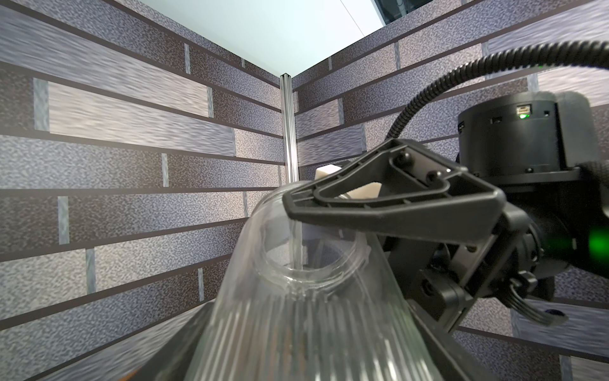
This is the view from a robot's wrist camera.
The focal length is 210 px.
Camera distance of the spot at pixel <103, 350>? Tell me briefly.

367 millimeters, roughly.

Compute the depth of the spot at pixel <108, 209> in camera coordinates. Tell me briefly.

I'd estimate 391 millimeters.

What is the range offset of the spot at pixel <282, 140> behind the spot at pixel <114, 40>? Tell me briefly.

Estimated 373 millimeters.

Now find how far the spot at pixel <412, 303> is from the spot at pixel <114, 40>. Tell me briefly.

About 631 millimeters apart.

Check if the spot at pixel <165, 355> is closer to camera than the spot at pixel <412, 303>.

Yes.

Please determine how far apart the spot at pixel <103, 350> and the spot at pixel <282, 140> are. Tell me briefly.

About 661 millimeters apart.

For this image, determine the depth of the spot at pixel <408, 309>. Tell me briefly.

About 80 millimeters from the camera.

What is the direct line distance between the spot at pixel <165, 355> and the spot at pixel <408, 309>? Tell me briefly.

Roughly 81 millimeters.

